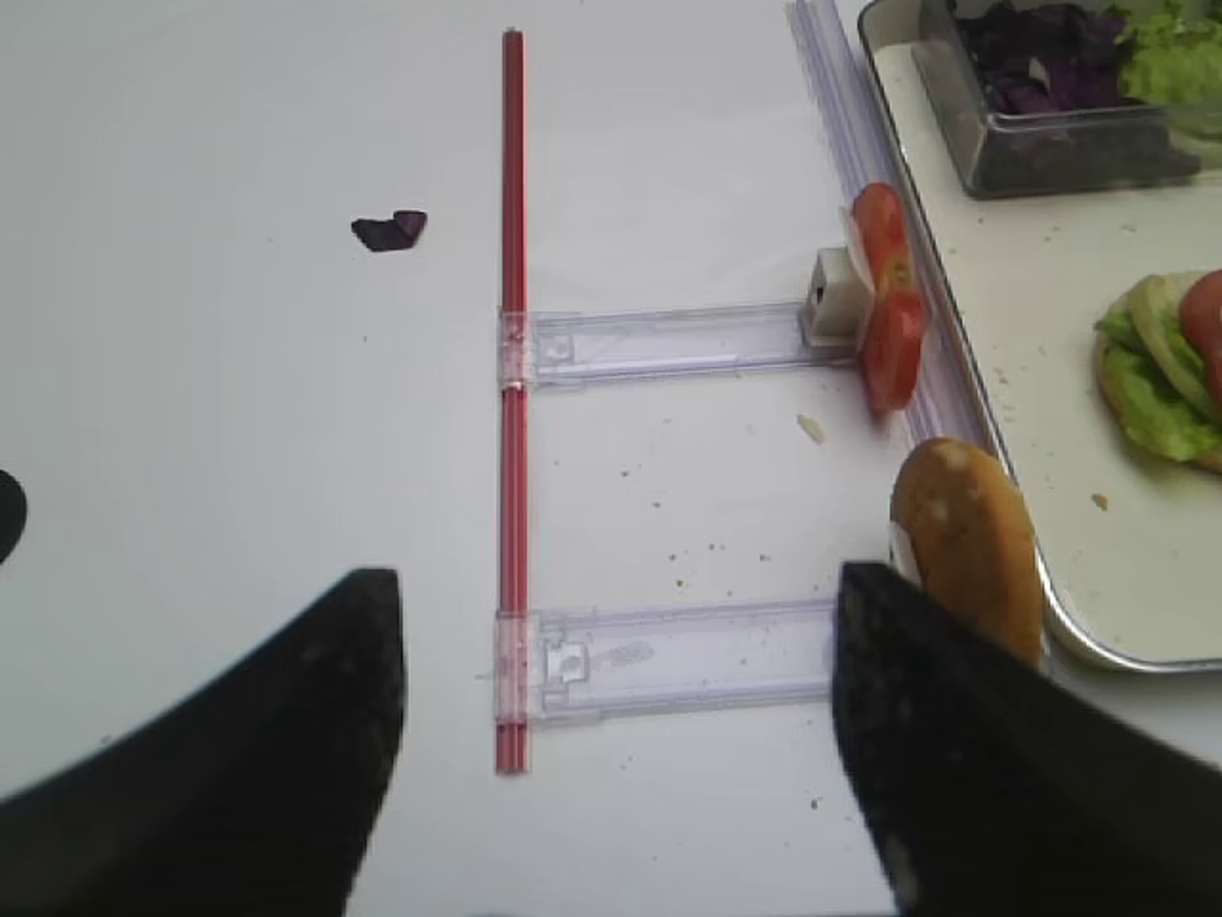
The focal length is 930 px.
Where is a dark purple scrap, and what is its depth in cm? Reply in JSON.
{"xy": [392, 230], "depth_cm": 45.2}
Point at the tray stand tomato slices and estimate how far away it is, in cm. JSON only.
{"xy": [888, 295], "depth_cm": 35.2}
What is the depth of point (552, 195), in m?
0.462
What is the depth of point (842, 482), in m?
0.368
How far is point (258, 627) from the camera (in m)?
0.344
